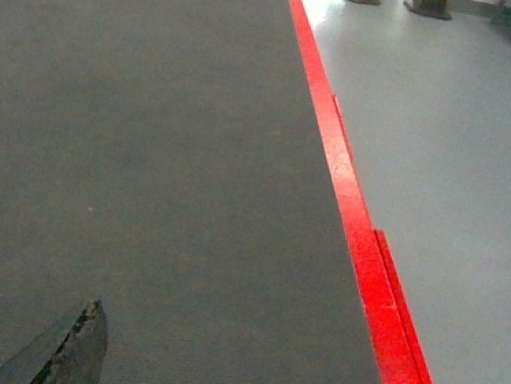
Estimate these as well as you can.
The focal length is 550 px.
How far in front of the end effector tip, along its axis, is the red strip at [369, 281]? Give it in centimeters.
26.6 cm or so.
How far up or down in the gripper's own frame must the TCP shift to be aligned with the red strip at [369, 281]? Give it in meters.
Go 0.236 m down.
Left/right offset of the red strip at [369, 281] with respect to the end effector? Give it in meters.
It's 0.068 m to the right.
